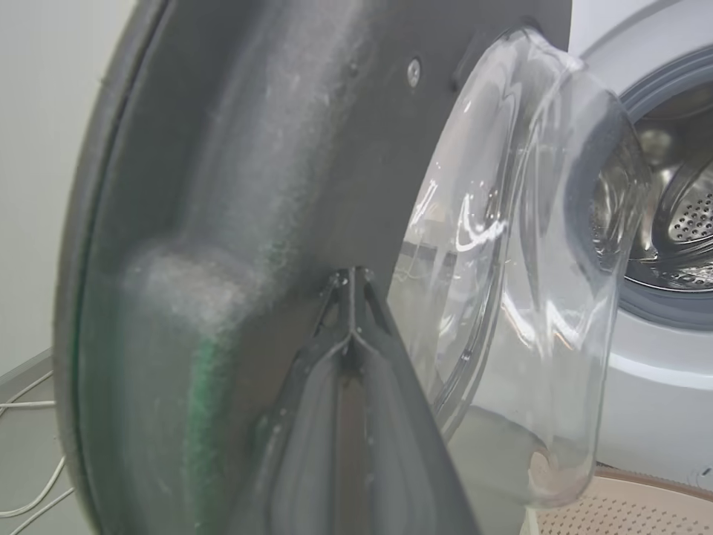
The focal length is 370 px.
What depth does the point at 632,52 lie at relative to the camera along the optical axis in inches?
14.41

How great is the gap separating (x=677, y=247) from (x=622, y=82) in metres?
0.53

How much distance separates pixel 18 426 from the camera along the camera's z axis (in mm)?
689

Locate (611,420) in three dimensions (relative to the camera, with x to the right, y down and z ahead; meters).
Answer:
(0.397, 0.240, 0.560)

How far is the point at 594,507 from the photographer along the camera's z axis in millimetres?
498

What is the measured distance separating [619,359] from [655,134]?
0.46m

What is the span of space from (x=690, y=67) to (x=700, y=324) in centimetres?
31.7

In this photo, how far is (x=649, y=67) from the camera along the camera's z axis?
365mm

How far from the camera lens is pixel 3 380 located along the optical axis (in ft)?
2.51

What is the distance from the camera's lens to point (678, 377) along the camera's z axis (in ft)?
1.61

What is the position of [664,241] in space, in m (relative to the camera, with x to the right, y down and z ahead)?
(0.636, -0.053, 0.730)

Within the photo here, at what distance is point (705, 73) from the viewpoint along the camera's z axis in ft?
1.13

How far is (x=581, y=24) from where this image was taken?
35.7cm

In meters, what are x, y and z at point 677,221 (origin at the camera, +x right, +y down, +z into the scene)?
(0.646, -0.093, 0.706)

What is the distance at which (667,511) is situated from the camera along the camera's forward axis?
1.536ft

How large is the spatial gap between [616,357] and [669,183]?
0.42 m
